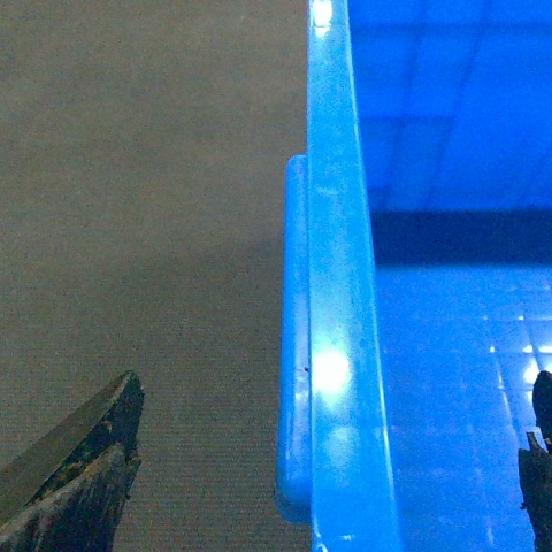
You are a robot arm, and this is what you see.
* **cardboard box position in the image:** not found
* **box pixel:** 474,345
